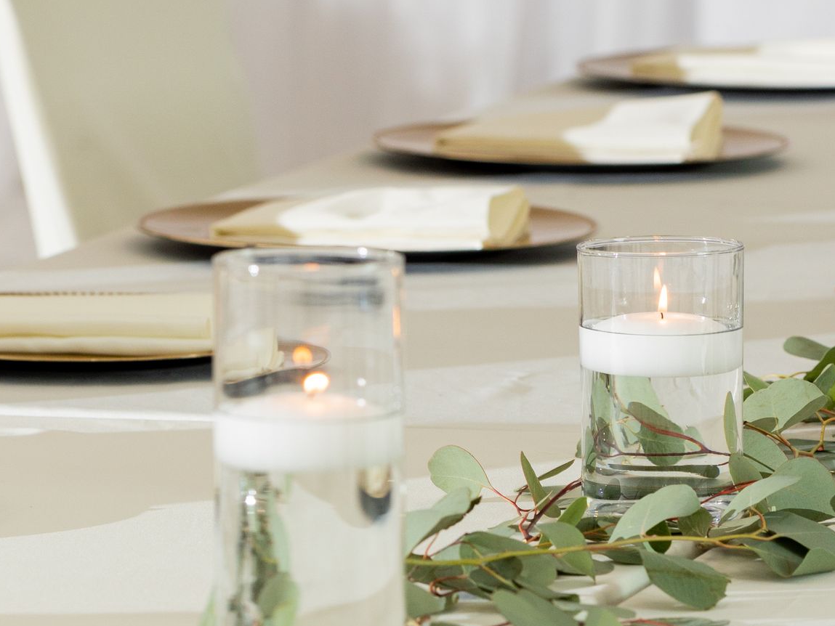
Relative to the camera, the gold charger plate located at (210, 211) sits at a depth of 2.9 metres.
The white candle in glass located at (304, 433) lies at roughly 1.8 metres from the camera.
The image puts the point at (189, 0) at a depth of 3.7 metres.
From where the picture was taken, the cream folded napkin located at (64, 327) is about 2.4 metres away.
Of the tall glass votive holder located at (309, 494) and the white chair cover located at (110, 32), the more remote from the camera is the white chair cover.
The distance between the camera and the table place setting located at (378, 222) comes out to 2.8 metres.
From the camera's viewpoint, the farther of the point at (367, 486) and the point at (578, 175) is the point at (578, 175).
